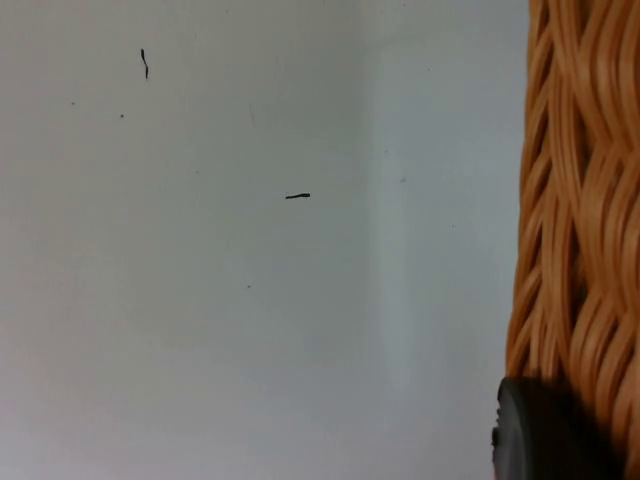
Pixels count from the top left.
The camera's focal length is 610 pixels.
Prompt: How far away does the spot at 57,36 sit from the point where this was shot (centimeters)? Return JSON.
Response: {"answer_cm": 28.5}

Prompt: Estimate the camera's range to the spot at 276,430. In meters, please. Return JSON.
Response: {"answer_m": 0.360}

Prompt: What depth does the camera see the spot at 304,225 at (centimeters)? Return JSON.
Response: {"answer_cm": 34.6}

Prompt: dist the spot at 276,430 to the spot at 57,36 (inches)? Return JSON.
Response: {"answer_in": 9.3}

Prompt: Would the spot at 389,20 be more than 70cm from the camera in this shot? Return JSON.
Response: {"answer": false}

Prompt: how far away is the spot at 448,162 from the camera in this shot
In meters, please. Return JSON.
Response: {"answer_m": 0.376}

